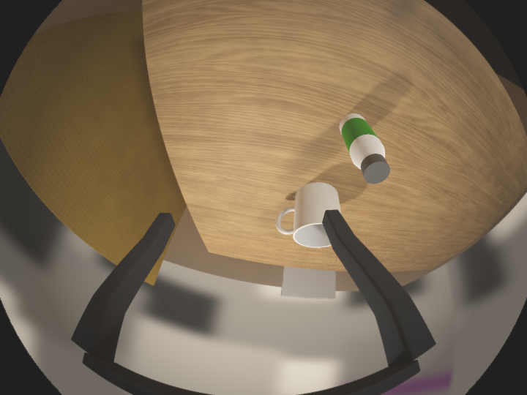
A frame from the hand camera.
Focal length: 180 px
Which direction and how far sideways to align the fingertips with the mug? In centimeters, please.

From here, 9.0 cm to the right.

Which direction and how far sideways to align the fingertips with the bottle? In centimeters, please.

From here, 11.8 cm to the right.

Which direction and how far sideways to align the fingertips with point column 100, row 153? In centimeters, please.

From here, 36.8 cm to the left.

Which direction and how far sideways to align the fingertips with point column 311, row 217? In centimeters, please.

From here, 8.9 cm to the right.

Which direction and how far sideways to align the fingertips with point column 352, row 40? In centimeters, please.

From here, 11.8 cm to the right.

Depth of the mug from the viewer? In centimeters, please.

Somewhere near 27.0 cm.

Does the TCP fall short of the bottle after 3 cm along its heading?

yes

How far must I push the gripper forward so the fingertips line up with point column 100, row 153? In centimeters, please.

Around 22.1 cm to go.

